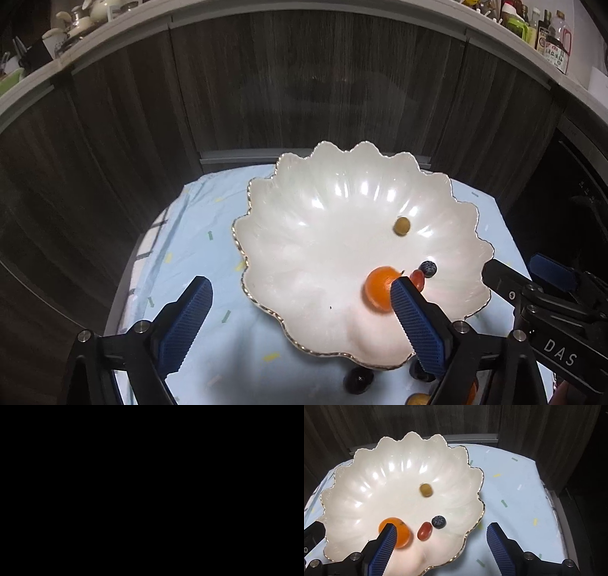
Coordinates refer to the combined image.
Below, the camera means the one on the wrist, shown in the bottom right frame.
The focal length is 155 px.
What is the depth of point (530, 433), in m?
0.458
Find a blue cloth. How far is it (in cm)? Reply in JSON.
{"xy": [514, 491], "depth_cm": 26.6}
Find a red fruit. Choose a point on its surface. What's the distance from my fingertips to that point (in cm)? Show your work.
Where the fingertips would meet: pixel (442, 526), depth ≈ 12.9 cm
Red fruit: pixel (424, 530), depth ≈ 22.2 cm
Forward = object depth - fingertip depth = 22.2 - 12.9 = 9.3 cm
Right of the fingertips ≈ -2.7 cm
Down from the fingertips ≈ 3.4 cm
Total distance = √(forward² + right² + down²) = √(9.3² + (-2.7)² + 3.4²) = 10.3 cm
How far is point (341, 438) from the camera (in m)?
0.501
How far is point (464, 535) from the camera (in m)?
0.176
